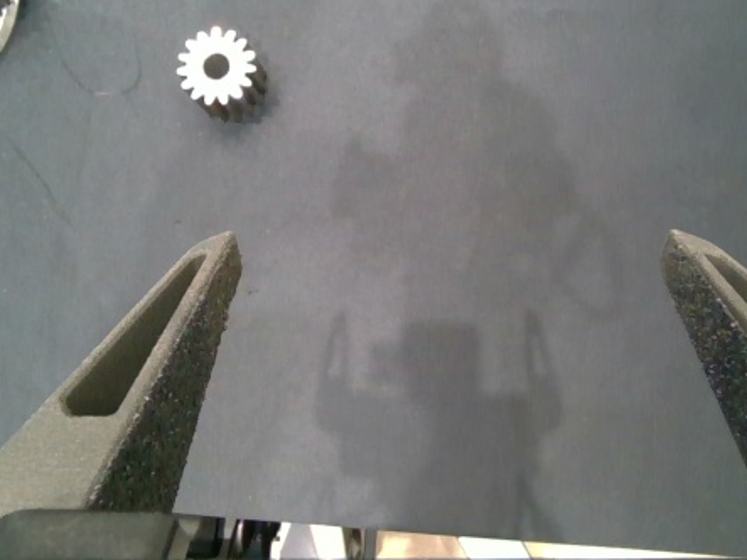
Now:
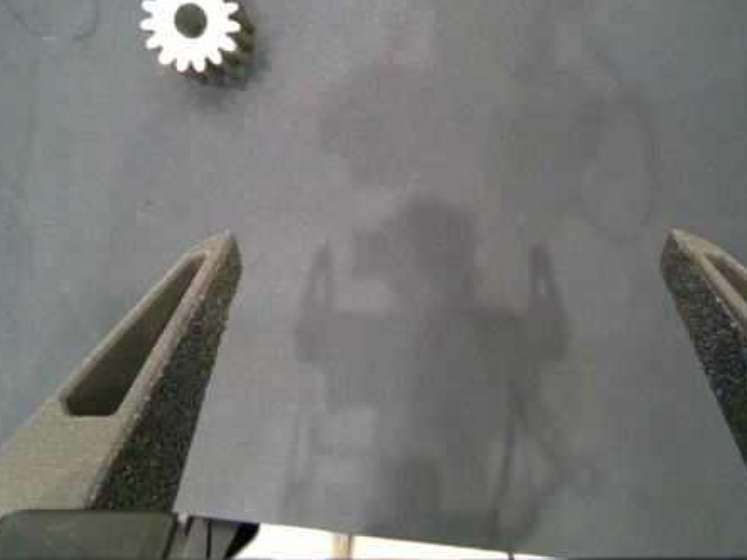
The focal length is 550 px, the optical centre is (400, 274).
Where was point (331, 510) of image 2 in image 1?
[344, 501]
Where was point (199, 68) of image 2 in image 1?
[223, 102]
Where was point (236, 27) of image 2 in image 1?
[254, 69]
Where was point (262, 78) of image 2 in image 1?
[273, 113]
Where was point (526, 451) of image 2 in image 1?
[526, 432]
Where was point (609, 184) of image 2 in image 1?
[574, 183]
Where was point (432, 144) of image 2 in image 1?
[419, 159]
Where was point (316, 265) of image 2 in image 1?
[323, 268]
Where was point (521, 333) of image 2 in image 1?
[510, 318]
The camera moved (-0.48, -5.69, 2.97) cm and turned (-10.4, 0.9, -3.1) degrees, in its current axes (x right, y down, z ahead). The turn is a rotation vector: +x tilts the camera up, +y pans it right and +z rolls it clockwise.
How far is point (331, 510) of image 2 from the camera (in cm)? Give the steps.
Same point in image 1: (344, 501)
Lens distortion: small
Corrected for the turn = (344, 501) rotated by (10.4, -0.9, 3.1) degrees = (330, 388)
Parallax in y = 388 - 510 = -122 px
Pixels from centre = 388 - 274 = 114 px
Depth = (focal length * move down - pixels from centre * move ahead) / parallax = (550 * (-5.69) - 114 * 2.97) / (-122) = (-3129.5 - 338.58) / (-122) = -3468.08 / (-122) = 28.4 cm
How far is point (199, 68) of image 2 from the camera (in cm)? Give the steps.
Same point in image 1: (223, 102)
Lens distortion: small
Corrected for the turn = (223, 102) rotated by (10.4, -0.9, 3.1) degrees = (212, -28)
Parallax in y = -28 - 68 = -96 px
Pixels from centre = -28 - 274 = -302 px
Depth = (focal length * move down - pixels from centre * move ahead) / parallax = (550 * (-5.69) - (-302) * 2.97) / (-96) = (-3129.5 - (-896.94)) / (-96) = -2232.56 / (-96) = 23.3 cm
